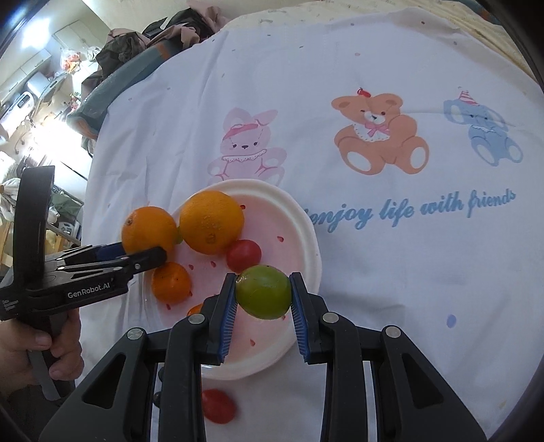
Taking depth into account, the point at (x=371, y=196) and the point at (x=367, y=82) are 7.5in apart.
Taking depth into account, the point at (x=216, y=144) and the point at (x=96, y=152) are 12.4in apart.
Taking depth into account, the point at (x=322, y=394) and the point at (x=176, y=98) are 21.7in apart.
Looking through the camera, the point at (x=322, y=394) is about 4.6in away.
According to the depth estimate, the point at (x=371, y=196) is 6.6in from the camera.
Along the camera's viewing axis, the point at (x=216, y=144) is 11.1in out.
